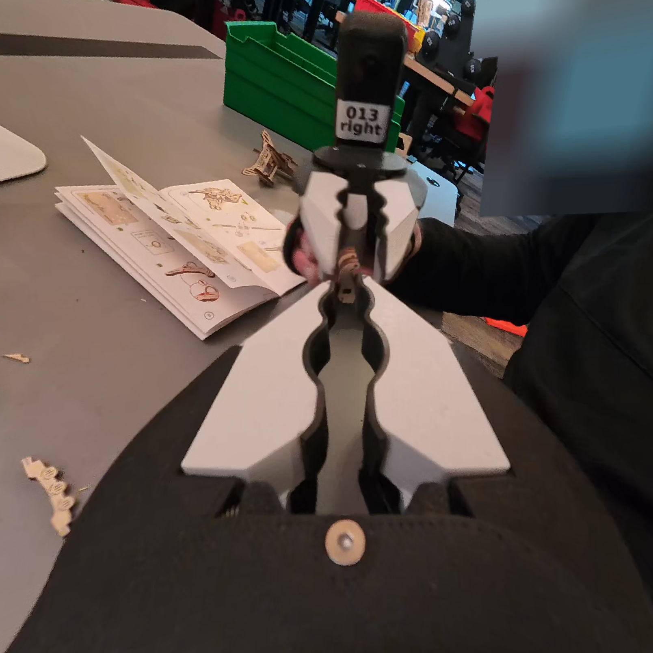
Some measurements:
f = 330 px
What is the Euclidean distance between the wooden strip seen at (48, 491) and the grey table seen at (84, 368), in millimeters? A rough figure will do. Format: JSON
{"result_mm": 68}
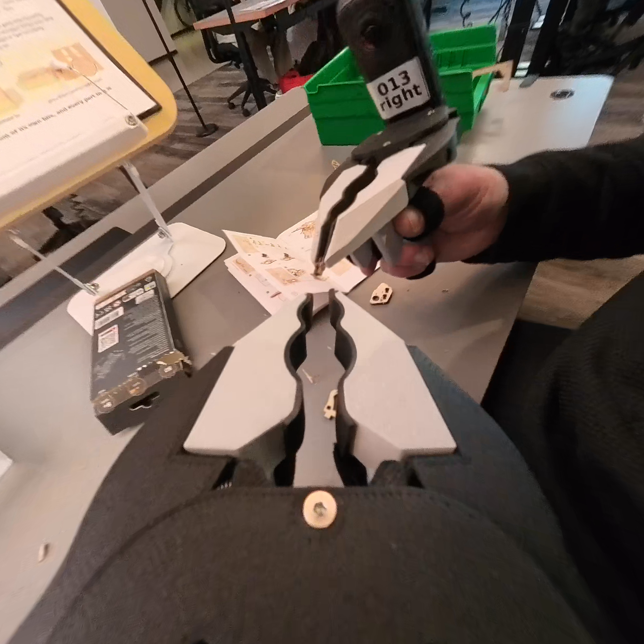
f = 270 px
What is the Euclidean distance between the green bin seen at (348, 104) and the black box seen at (132, 345), in millimeters? A rough figure will do. Format: JSON
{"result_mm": 515}
